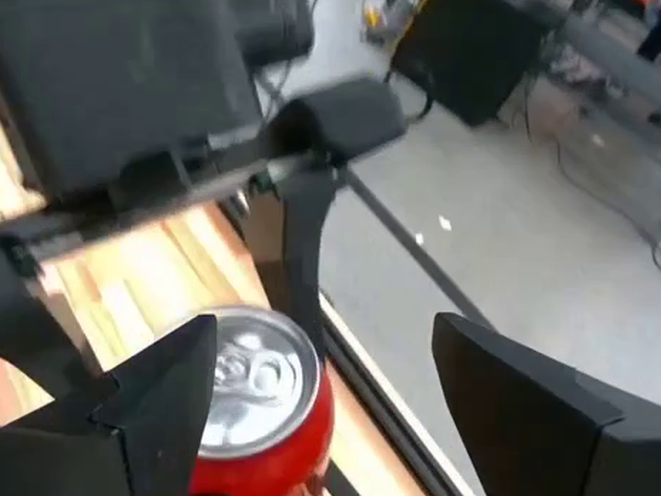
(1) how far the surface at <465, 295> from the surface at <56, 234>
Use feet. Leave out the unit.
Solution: 5.6
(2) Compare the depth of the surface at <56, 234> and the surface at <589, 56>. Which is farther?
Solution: surface at <589, 56>
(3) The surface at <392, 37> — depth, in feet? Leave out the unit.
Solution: 9.0
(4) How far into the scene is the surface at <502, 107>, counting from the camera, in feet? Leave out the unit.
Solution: 7.9
